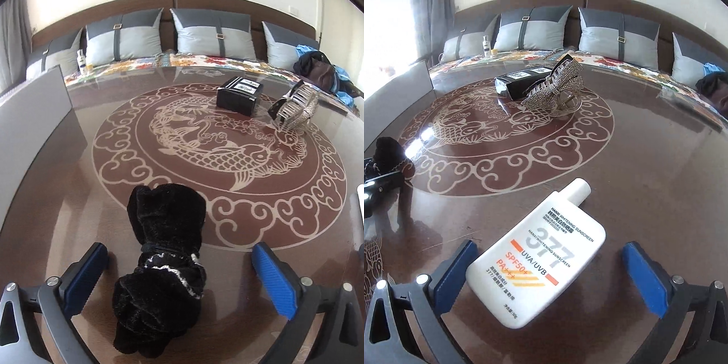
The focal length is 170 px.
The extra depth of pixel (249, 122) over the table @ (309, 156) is 1.6 in.
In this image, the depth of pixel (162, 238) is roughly 3.3 in.
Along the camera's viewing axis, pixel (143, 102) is 10.3 in out.
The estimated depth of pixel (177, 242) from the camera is 3.3 in.
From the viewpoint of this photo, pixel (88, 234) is 4.7 in away.
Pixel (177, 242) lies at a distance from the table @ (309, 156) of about 8.1 in.
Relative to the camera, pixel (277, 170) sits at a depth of 6.4 in.
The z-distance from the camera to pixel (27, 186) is 6.0 in.
